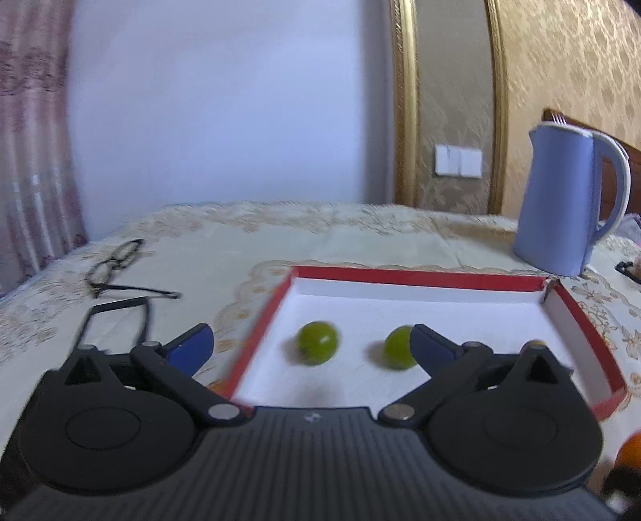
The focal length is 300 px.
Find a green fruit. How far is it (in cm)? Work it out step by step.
Location: (317, 339)
Endpoints: (299, 350), (337, 333)
Apparent span = √((337 - 299)² + (350 - 333)²) = 42 px
Physical span ≈ 3.2 cm
Distance = focal length × physical span / apparent span = 300 × 3.2 / 42 = 22.9 cm
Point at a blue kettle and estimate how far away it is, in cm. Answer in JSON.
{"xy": [559, 229], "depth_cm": 33.2}
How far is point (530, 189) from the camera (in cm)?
37.9
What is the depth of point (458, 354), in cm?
9.2
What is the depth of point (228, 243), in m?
0.487
